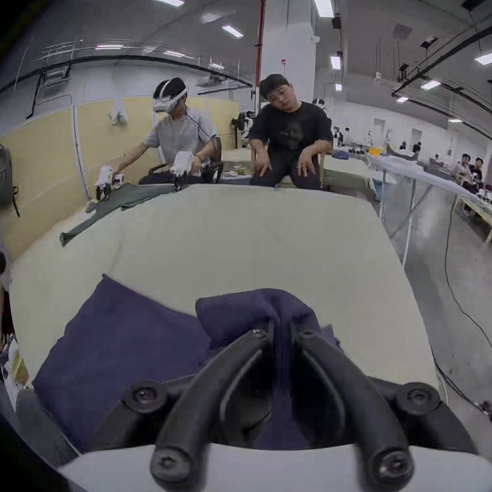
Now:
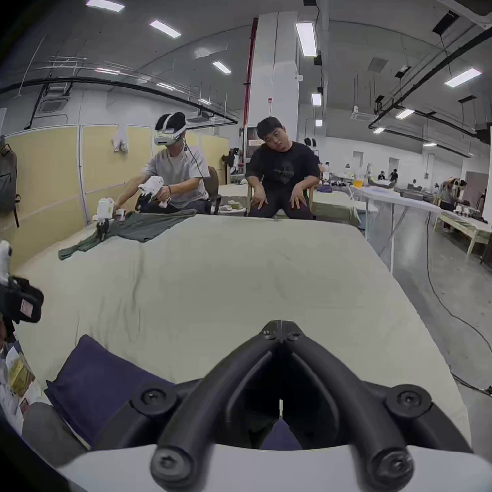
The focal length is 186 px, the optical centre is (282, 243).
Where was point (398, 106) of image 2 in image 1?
[423, 76]
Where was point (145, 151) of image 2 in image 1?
[146, 121]
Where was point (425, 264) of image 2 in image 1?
[442, 248]
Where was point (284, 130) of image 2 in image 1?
[291, 87]
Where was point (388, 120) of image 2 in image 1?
[412, 90]
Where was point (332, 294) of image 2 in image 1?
[321, 296]
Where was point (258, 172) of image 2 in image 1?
[262, 135]
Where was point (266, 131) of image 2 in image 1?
[269, 89]
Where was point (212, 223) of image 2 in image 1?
[208, 193]
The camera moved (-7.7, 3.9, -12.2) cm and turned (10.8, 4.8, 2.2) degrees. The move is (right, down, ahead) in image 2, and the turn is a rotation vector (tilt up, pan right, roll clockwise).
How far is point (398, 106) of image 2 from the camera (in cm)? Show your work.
In image 1: (423, 76)
Lens distortion: too large to triangulate
Depth by eye ≈ 455.0 cm
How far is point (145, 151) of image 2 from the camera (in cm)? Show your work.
In image 1: (146, 121)
Lens distortion: too large to triangulate
Depth by eye ≈ 161.9 cm
